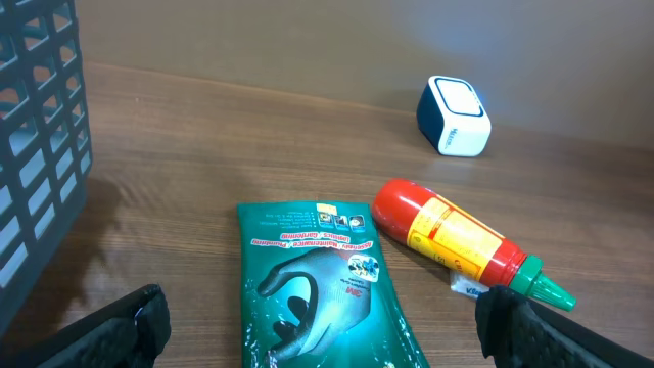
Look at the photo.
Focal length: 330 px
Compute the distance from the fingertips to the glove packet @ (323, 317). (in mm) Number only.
164
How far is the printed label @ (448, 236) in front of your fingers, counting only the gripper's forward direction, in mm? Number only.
176
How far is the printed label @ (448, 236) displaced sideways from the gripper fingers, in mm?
right: 107
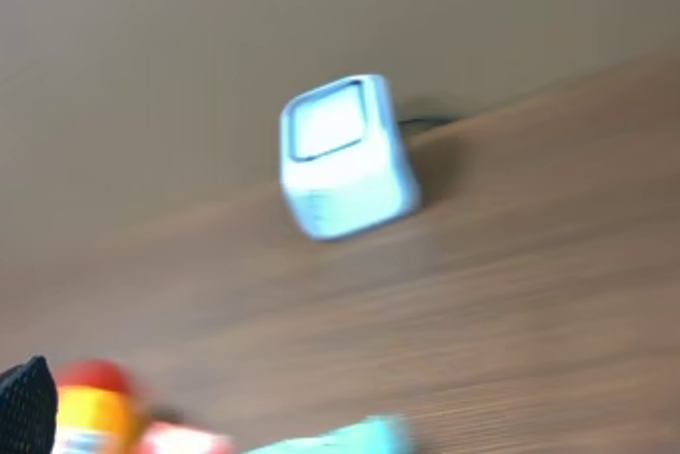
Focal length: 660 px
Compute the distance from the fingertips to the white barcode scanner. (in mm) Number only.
416
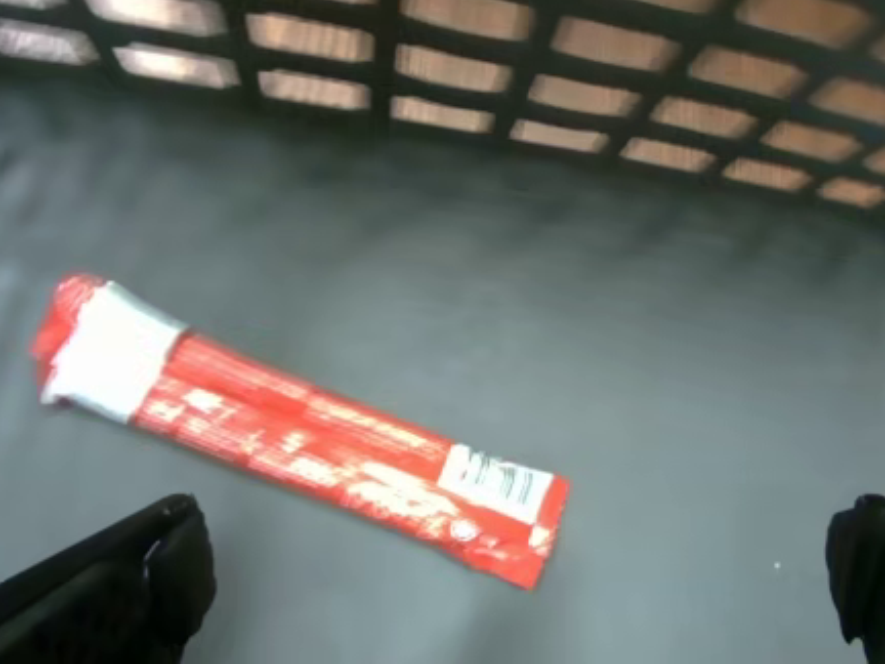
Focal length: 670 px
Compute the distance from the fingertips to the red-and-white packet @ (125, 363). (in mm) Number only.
145
